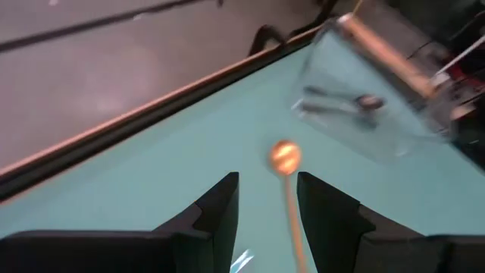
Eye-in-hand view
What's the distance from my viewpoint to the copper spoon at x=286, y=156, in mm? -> Around 374 mm.
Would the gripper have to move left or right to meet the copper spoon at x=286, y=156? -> Right.
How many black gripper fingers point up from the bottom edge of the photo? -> Two
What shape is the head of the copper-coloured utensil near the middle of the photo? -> Rounded oval
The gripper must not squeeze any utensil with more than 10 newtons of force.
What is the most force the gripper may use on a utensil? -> 10 newtons
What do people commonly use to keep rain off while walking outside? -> An umbrella
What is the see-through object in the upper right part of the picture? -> It is a clear container with a dark utensil in it.
